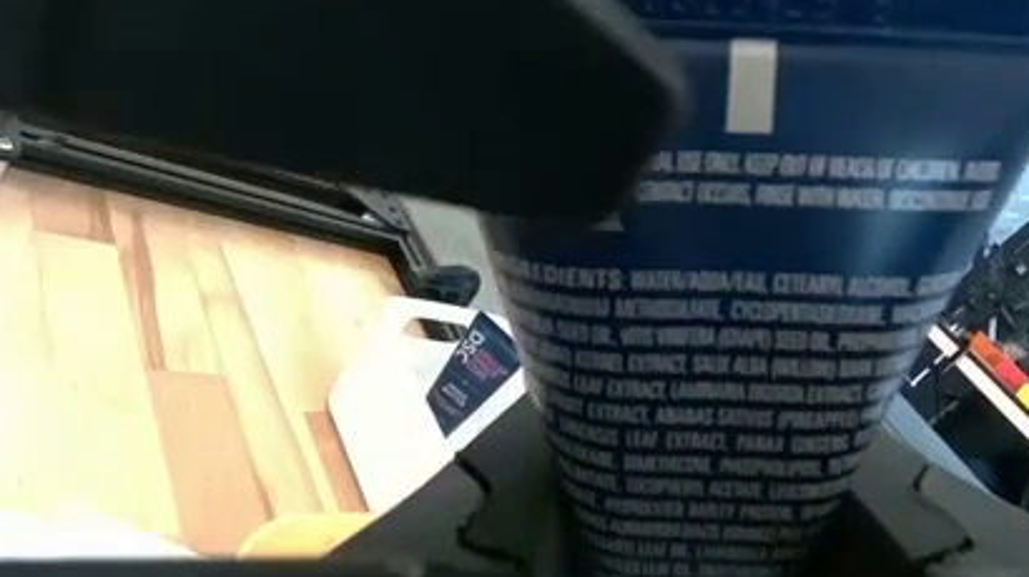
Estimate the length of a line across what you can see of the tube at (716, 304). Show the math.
Actual size ≈ 3.4 cm
Edges: (487, 242), (914, 358)
Size in pixels = √((914 − 487)² + (358 − 242)²) = 442 px
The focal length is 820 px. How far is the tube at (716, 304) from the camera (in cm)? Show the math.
Distance = focal length × actual size / size in pixels = 820 × 3.4 / 442 = 6.3 cm
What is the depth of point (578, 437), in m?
0.068
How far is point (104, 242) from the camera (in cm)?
51.9
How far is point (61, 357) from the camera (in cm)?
43.3
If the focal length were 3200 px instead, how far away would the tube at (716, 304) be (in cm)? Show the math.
Distance = focal length × actual size / size in pixels = 3200 × 3.4 / 442 = 24.6 cm
